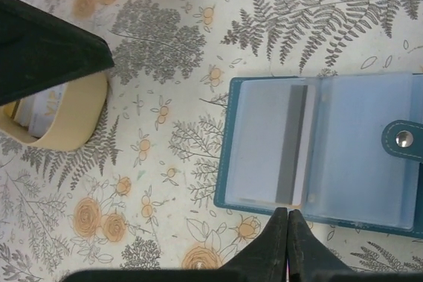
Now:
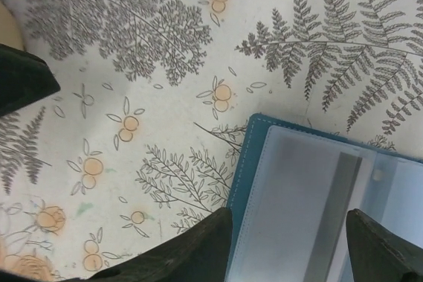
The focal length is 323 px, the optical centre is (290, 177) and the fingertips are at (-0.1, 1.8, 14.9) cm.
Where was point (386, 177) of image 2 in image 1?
[328, 94]
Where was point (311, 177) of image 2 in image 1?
[273, 109]
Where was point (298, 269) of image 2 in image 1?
[272, 181]
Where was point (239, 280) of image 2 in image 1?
[232, 198]
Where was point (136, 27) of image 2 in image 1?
[163, 51]
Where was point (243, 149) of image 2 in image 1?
[229, 105]
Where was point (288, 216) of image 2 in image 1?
[260, 142]
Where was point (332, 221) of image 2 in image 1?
[292, 138]
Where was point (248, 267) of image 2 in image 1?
[237, 187]
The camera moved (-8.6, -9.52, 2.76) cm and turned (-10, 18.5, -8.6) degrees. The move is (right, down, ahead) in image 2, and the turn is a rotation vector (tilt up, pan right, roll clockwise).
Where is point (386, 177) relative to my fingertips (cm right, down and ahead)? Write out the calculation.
Same point in image 1: (328, 94)
Lens distortion: small
With the camera's turn undone = (328, 94) rotated by (10, -18.5, 8.6) degrees = (239, 28)
Shift in y = 28 - 177 = -149 px
Pixels from centre = 28 - 177 = -149 px
Depth = (focal length · move down - pixels from centre · move ahead) / shift = (323 · (-9.52) - (-149) · 2.76) / (-149) = (-3074.96 - (-411.24)) / (-149) = -2663.72 / (-149) = 17.9 cm
Right of the camera = (x - centre x) · depth / focal length = (386 - 290) · 17.9 / 323 = 5.3 cm
Down from the camera = (y - centre y) · depth / focal length = (177 - 177) · 17.9 / 323 = 0.0 cm
From the fingertips = (right, down, depth) - fingertips = (5.3, 0.0, 17.9) - (-0.1, 1.8, 14.9) = (5.4, -1.8, 3.0) cm
Between the fingers? no
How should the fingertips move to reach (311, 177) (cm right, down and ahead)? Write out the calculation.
Same point in image 1: (273, 109)
Lens distortion: small
With the camera's turn undone = (273, 109) rotated by (10, -18.5, 8.6) degrees = (175, 29)
Shift in y = 29 - 177 = -148 px
Pixels from centre = 29 - 177 = -148 px
Depth = (focal length · move down - pixels from centre · move ahead) / shift = (323 · (-9.52) - (-148) · 2.76) / (-148) = (-3074.96 - (-408.48)) / (-148) = -2666.48 / (-148) = 18.0 cm
Right of the camera = (x - centre x) · depth / focal length = (311 - 290) · 18.0 / 323 = 1.2 cm
Down from the camera = (y - centre y) · depth / focal length = (177 - 177) · 18.0 / 323 = 0.0 cm
From the fingertips = (right, down, depth) - fingertips = (1.2, 0.0, 18.0) - (-0.1, 1.8, 14.9) = (1.3, -1.8, 3.1) cm
Between the fingers? no
